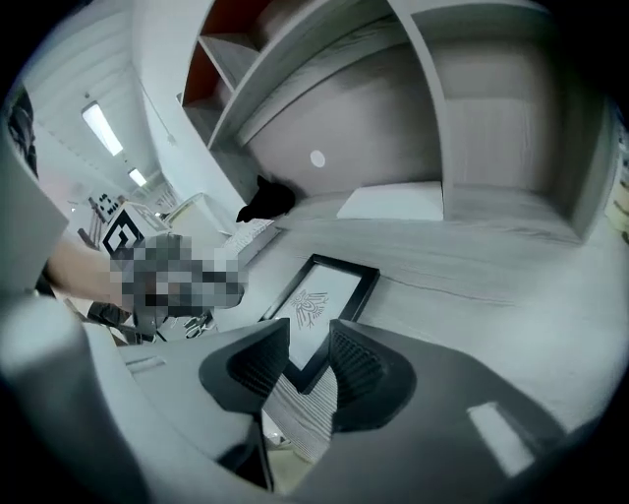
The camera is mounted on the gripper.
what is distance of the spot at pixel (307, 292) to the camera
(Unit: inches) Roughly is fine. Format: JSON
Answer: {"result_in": 8}
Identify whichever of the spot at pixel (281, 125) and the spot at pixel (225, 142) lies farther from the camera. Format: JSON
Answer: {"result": "spot at pixel (225, 142)"}
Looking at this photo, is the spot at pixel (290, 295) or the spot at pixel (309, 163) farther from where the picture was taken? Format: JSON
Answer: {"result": "spot at pixel (309, 163)"}
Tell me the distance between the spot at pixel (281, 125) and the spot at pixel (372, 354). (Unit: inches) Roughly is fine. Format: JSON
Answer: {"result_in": 20}
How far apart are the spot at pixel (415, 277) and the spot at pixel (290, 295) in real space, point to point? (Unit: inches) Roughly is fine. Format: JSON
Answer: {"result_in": 7}
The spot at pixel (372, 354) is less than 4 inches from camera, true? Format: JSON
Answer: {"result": true}
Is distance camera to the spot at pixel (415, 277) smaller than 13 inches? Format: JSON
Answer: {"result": true}
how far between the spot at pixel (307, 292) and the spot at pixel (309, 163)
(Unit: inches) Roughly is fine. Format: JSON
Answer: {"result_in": 15}
